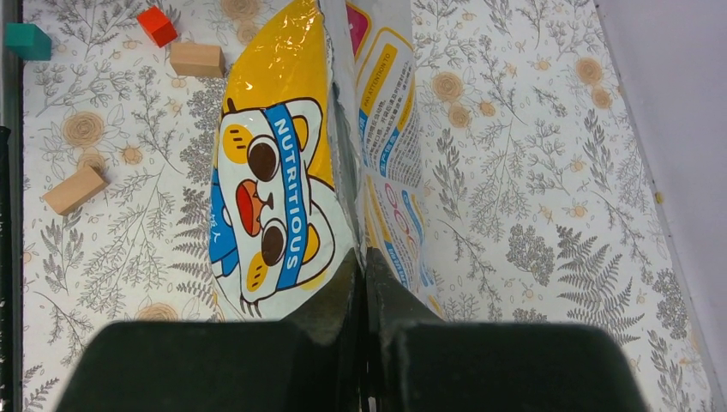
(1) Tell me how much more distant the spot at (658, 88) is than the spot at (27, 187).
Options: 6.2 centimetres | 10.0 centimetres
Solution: 10.0 centimetres
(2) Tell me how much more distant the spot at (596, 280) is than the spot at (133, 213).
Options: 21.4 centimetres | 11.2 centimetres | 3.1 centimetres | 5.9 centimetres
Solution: 5.9 centimetres
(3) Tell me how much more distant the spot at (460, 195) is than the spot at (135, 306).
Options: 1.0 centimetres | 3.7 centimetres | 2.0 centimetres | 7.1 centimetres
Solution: 7.1 centimetres
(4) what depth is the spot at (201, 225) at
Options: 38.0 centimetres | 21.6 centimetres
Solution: 38.0 centimetres
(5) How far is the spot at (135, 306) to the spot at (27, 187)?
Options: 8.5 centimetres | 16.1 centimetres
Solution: 16.1 centimetres
